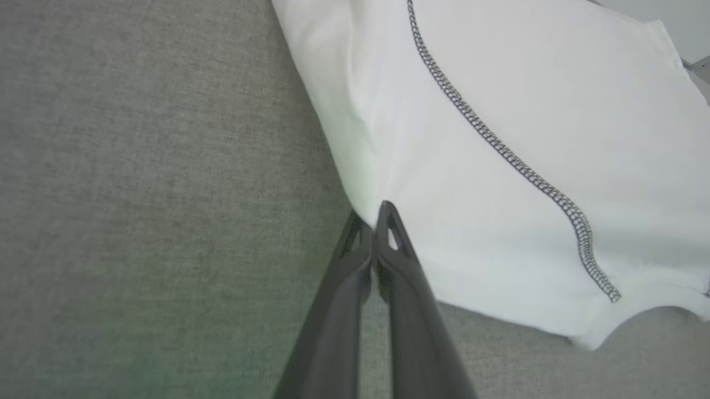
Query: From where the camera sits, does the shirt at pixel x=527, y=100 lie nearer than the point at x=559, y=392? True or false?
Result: false
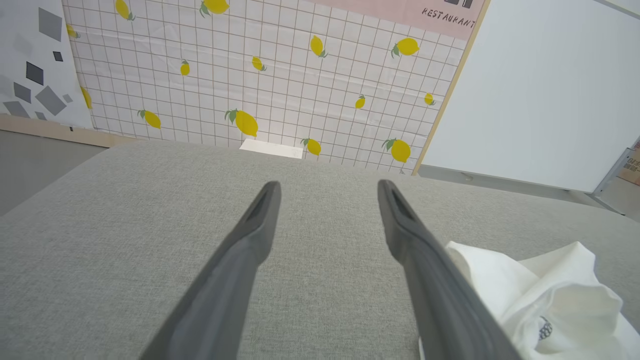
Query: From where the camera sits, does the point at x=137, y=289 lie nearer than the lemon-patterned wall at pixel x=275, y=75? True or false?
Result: true
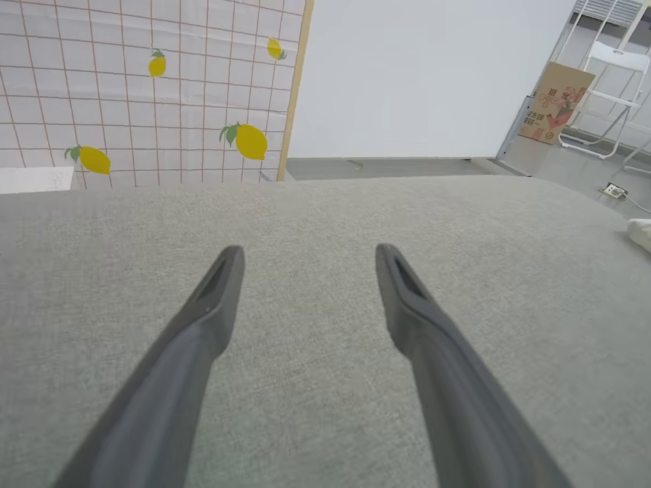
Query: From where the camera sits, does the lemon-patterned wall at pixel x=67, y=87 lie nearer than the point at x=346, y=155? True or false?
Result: true
